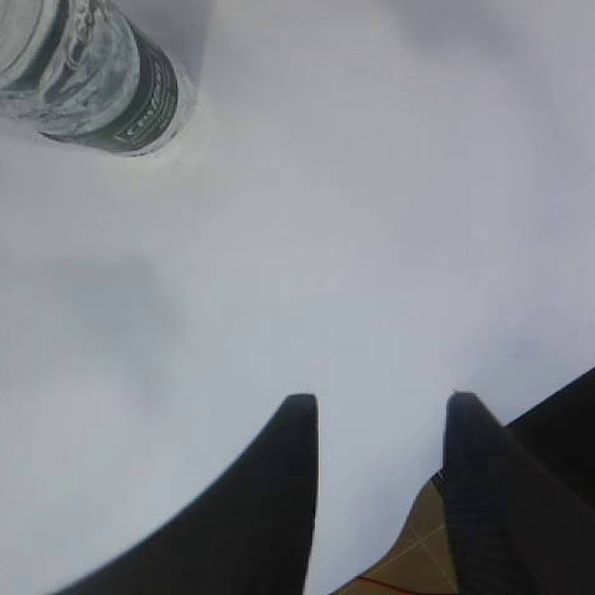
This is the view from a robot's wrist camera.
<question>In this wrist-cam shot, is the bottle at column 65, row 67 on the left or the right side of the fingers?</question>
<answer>left</answer>
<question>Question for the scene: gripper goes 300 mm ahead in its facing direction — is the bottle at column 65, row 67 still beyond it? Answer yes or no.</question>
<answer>no</answer>
